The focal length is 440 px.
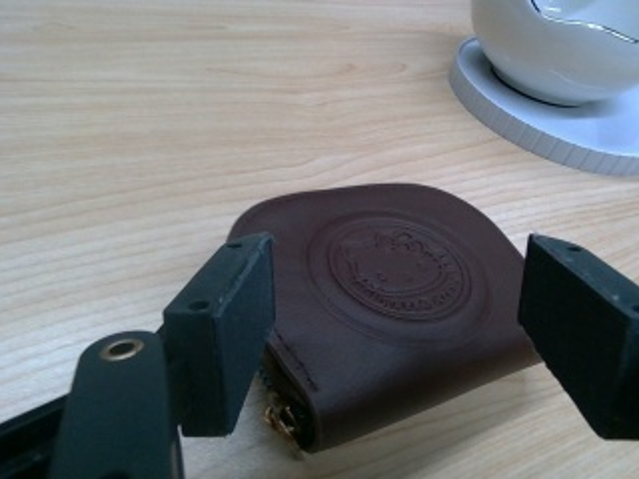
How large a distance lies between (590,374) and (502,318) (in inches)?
2.42

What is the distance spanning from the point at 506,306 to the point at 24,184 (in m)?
0.194

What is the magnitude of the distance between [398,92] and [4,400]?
25.5 cm

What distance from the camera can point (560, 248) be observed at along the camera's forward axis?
8.8cm

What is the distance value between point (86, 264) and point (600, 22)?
0.361 metres

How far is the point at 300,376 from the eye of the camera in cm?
11.3

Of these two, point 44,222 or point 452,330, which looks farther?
point 44,222

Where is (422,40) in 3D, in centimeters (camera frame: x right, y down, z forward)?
(8.5, -16.4, 35.0)

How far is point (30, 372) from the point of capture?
0.455 ft

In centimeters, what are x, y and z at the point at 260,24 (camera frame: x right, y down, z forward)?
(-4.2, -15.7, 32.1)

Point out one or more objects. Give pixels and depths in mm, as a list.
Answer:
- rounded brown leather pouch (384, 300): 133 mm

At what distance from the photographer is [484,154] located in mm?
253

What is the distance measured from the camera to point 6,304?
15.2 cm

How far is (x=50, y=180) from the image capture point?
192 mm

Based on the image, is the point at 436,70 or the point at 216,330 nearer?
the point at 216,330

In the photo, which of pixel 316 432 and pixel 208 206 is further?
pixel 208 206

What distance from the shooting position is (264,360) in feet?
0.330

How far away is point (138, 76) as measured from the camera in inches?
9.96
